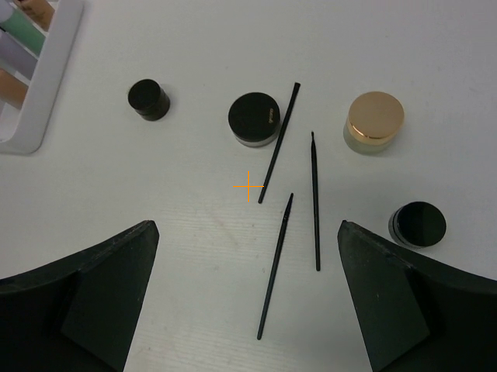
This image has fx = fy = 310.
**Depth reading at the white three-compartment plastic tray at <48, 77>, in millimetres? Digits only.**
430

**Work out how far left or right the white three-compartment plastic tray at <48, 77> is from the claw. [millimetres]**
left 283

